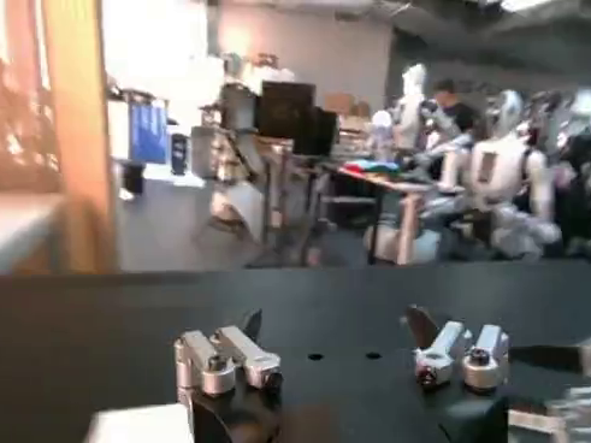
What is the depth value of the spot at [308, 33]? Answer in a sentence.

From where the picture was taken, the spot at [308, 33] is about 6901 millimeters away.

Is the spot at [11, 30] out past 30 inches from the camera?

yes

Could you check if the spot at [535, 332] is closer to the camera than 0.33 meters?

no

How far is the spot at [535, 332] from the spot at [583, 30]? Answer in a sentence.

distance from the spot at [535, 332] to the spot at [583, 30] is roughly 6874 millimeters

